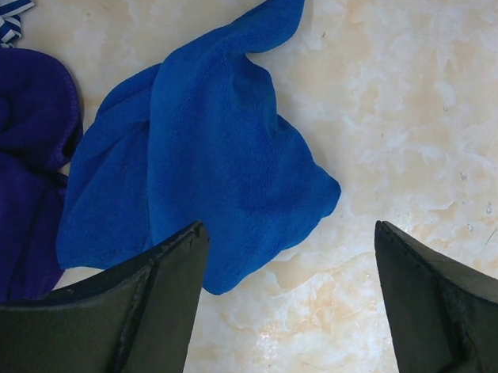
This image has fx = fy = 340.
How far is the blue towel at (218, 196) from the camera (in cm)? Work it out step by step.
Real span ≈ 16.4 cm
Edge pixels: (148, 69), (258, 268)
Span in pixels = √((258 - 148)² + (268 - 69)²) = 227 px
Distance = focal length · real span / span in pixels = 340 · 16.4 / 227 = 24.6 cm
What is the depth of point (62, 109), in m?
0.272
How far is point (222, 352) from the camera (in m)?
0.289
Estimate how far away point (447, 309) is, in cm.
8.1
